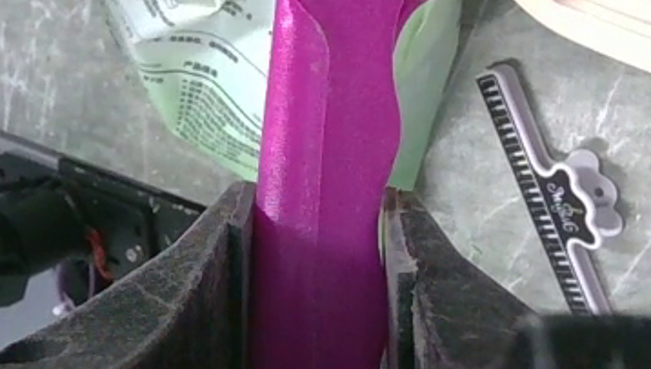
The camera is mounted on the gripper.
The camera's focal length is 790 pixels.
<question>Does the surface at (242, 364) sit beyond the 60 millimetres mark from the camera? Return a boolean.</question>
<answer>True</answer>
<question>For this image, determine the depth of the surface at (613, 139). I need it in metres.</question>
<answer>Close to 0.369 metres.</answer>
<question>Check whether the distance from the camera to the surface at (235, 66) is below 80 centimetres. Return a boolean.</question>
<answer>True</answer>
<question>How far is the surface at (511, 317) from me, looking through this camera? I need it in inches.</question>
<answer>Estimated at 3.4 inches.</answer>
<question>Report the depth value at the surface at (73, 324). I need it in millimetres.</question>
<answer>The camera is 87 millimetres from the surface at (73, 324).</answer>
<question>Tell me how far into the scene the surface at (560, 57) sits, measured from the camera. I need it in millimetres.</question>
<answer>Close to 370 millimetres.</answer>
